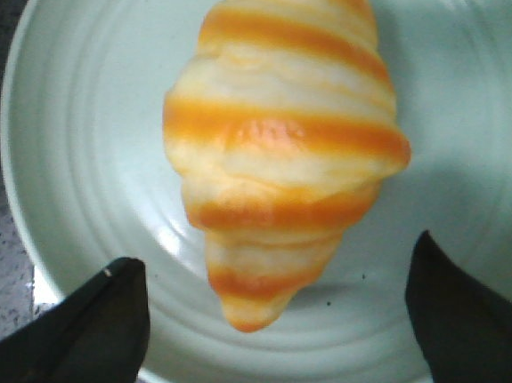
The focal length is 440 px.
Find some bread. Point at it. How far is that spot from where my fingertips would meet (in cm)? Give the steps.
Where the fingertips would meet: at (277, 286), depth ≈ 11.7 cm
Bread: at (283, 139), depth ≈ 12.8 cm
Forward = object depth − fingertip depth = 12.8 − 11.7 = 1.1 cm
Right of the fingertips ≈ 0.2 cm
Down from the fingertips ≈ -4.0 cm
Straight-line distance = √(forward² + right² + down²) = √(1.1² + 0.2² + (-4.0)²) = 4.2 cm
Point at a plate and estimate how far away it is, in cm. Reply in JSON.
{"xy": [105, 39], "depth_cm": 17.3}
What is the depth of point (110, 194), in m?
0.173
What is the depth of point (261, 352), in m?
0.159
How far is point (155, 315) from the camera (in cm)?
16.2
